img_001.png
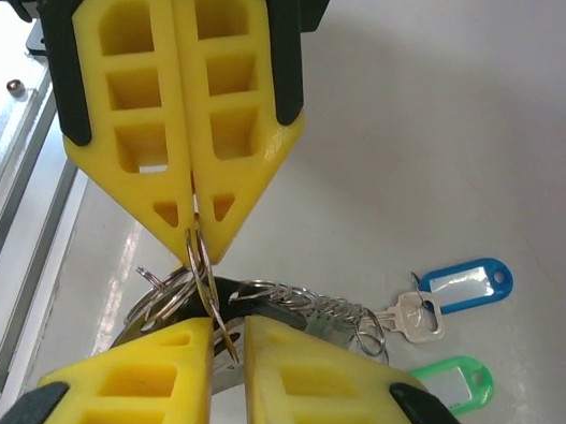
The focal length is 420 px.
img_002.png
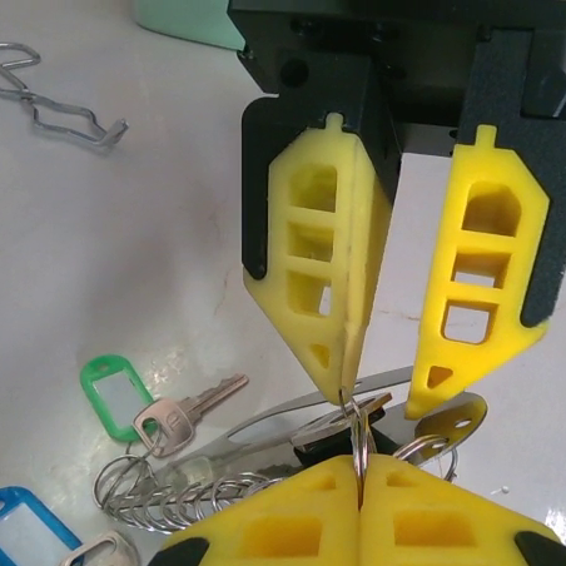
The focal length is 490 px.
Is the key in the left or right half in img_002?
left
